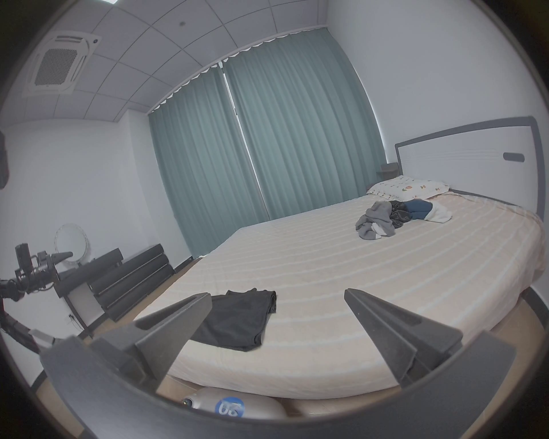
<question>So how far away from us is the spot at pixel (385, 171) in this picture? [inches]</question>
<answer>61.2 in</answer>
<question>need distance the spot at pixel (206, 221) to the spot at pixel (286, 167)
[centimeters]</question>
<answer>145.7 cm</answer>
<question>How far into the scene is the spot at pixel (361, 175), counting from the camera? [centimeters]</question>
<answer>165.1 cm</answer>
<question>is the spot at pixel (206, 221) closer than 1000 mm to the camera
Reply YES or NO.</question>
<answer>NO</answer>
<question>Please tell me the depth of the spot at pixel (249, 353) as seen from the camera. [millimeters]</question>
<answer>288 mm</answer>
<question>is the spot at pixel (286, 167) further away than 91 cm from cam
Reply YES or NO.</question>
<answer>YES</answer>
